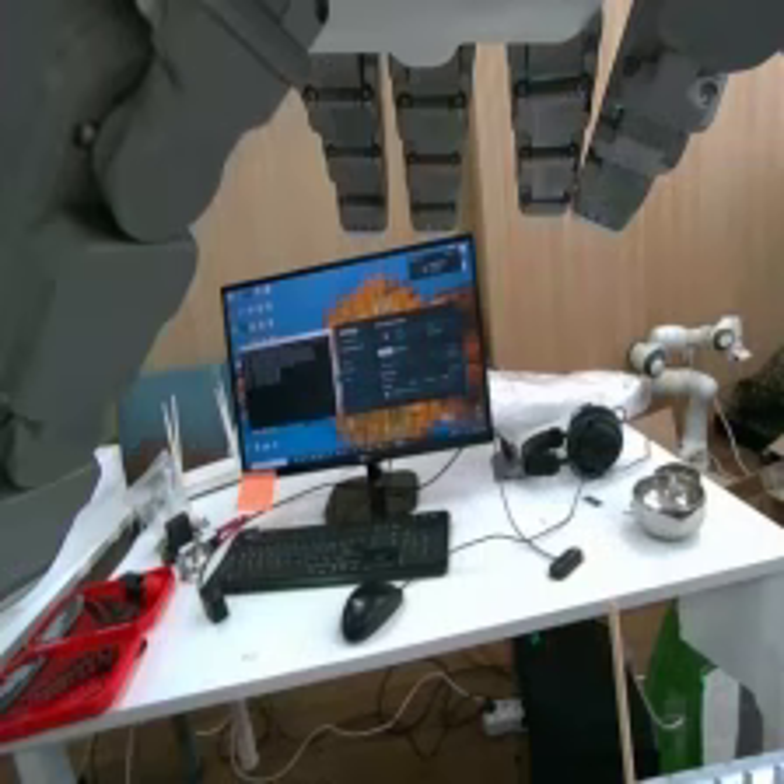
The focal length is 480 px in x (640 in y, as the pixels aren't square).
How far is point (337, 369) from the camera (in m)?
1.013
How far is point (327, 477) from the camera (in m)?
1.202
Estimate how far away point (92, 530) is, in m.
1.124
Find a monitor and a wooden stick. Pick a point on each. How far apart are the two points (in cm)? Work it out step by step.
Monitor: pixel (369, 362), depth ≈ 100.4 cm
Wooden stick: pixel (617, 642), depth ≈ 28.6 cm
Difference across the image ≈ 24.8 cm
Depth difference = 100.4 − 28.6 = 71.8 cm
Straight-line distance = √(difference across the image² + depth difference²) = √(24.8² + 71.8²) = 76.0 cm
